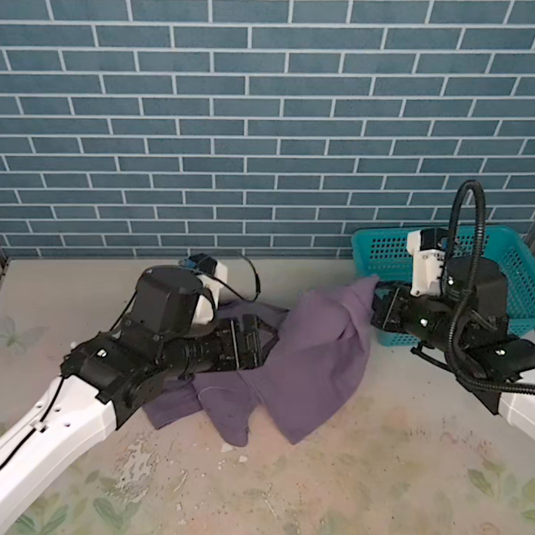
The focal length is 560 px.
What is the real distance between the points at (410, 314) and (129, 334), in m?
0.37
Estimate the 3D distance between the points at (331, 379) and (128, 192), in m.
0.56
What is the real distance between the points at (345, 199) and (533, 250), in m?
0.45
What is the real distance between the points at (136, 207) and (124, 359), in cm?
69.0
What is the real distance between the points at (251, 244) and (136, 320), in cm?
71.6
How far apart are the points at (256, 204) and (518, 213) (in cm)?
55.8
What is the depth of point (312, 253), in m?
1.26
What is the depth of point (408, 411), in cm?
100.6
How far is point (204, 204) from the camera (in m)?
1.16
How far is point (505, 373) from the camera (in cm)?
58.3
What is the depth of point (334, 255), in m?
1.28
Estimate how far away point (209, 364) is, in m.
0.66
